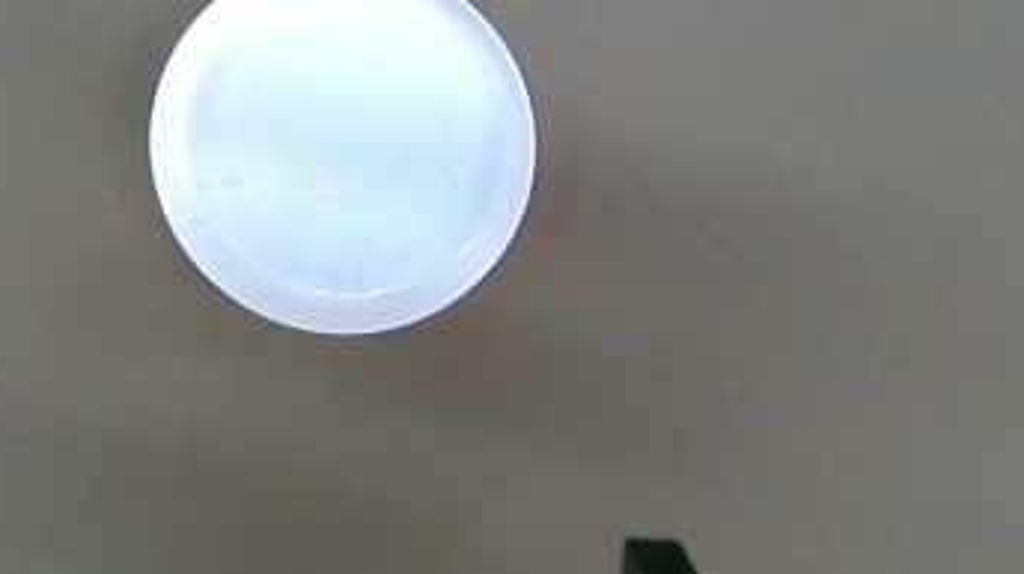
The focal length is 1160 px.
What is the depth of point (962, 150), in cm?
54.7
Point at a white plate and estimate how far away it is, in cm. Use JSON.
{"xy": [340, 111], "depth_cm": 55.9}
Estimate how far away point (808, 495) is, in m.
0.582
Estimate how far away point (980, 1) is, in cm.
53.5
